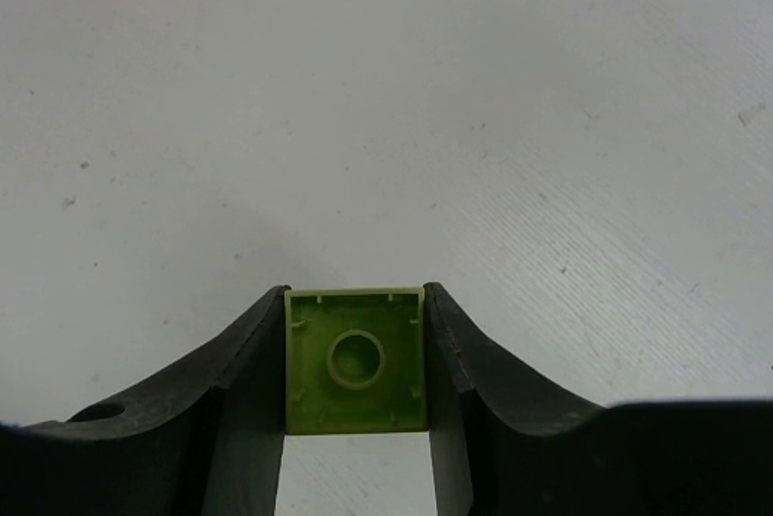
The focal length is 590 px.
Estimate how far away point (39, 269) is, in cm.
39.8
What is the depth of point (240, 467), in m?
0.089
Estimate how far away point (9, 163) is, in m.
0.410
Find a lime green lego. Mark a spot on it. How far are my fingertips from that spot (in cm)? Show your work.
Where the fingertips would meet: at (359, 298), depth ≈ 14.9 cm
Lime green lego: at (355, 340), depth ≈ 13.1 cm
Ahead = object depth − fingertip depth = 13.1 − 14.9 = -1.8 cm
Right of the fingertips ≈ 0.0 cm
Down from the fingertips ≈ 0.7 cm
Distance = √(ahead² + right² + down²) = √((-1.8)² + 0.0² + 0.7²) = 1.9 cm
